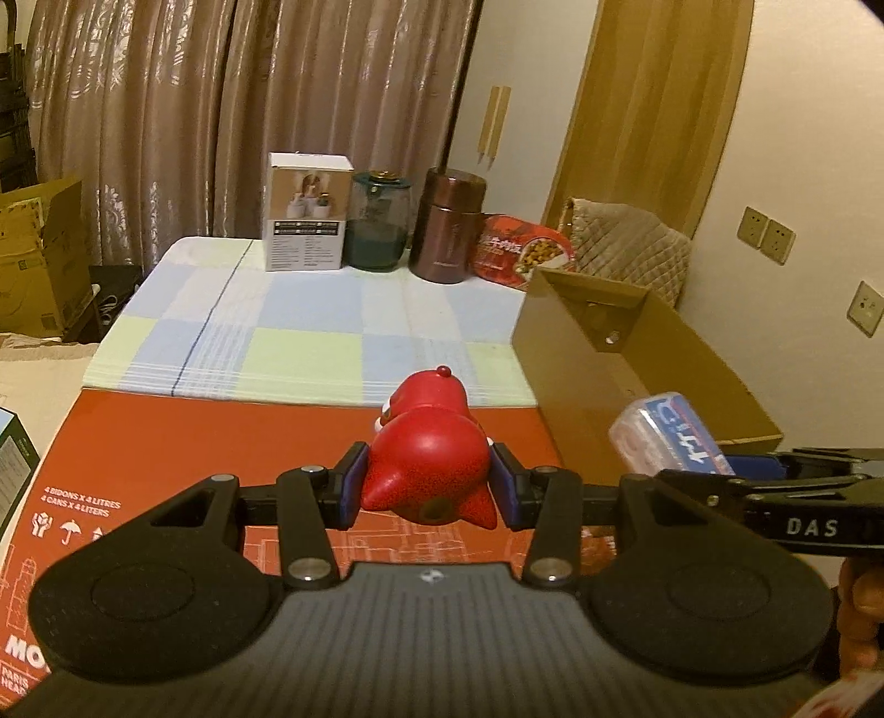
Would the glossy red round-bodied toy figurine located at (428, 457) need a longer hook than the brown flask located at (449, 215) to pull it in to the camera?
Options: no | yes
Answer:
no
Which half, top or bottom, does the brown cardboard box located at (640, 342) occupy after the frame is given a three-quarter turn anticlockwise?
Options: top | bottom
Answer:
bottom
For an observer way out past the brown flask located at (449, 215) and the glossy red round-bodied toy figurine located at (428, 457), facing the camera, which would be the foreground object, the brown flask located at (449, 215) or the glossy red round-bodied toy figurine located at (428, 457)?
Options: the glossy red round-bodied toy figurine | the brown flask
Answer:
the brown flask
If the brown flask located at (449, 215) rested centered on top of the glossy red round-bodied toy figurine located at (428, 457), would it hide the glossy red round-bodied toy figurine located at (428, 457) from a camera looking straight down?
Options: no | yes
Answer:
yes
